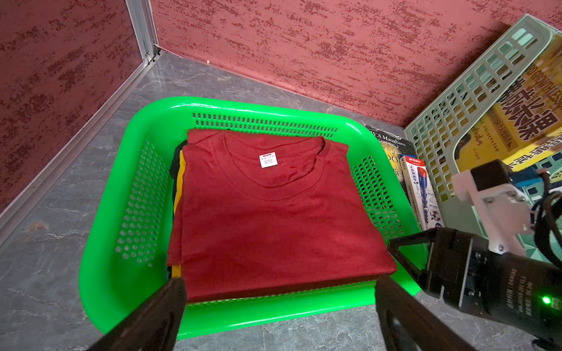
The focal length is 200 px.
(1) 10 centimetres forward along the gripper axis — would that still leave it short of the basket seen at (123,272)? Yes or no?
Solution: No.
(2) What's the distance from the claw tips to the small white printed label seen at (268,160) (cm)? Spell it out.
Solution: Twenty-three centimetres.
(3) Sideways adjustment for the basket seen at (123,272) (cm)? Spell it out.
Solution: Fourteen centimetres to the left.
